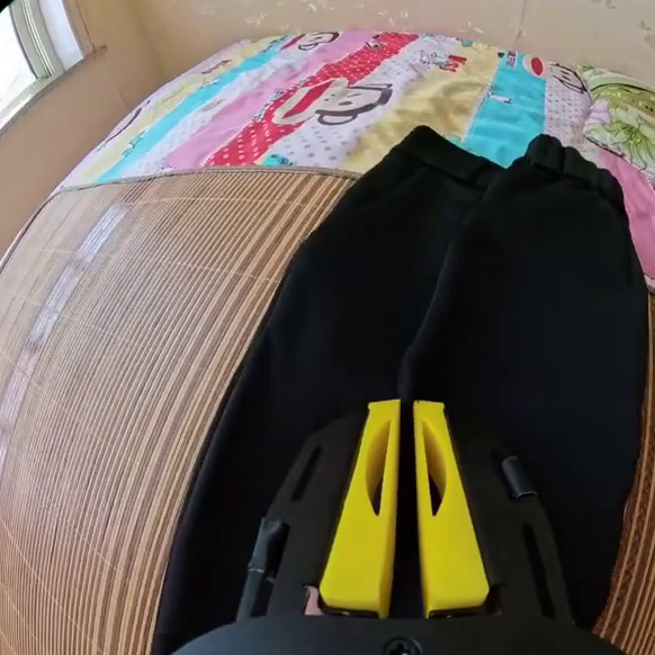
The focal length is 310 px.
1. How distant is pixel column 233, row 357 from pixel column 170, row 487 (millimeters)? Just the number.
118
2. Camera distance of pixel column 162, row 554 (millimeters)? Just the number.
196
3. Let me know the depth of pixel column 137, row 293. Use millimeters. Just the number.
337
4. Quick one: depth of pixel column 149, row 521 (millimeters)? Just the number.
213
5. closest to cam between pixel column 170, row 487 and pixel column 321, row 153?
pixel column 170, row 487
